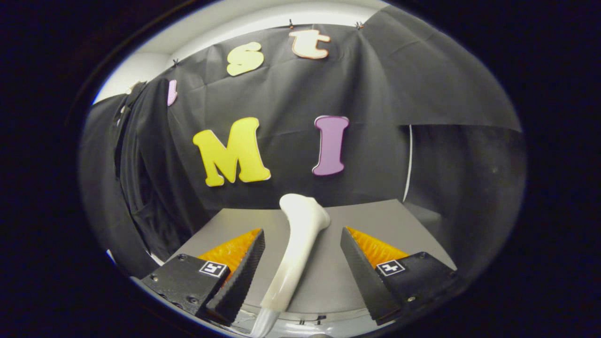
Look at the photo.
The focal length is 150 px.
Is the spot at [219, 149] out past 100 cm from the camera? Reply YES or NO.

NO

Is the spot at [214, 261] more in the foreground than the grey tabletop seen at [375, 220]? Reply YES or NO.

YES

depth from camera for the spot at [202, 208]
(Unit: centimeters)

35.5

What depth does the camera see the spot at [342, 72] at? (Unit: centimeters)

49.6

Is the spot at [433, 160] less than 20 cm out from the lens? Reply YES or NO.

NO

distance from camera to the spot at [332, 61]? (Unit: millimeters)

480

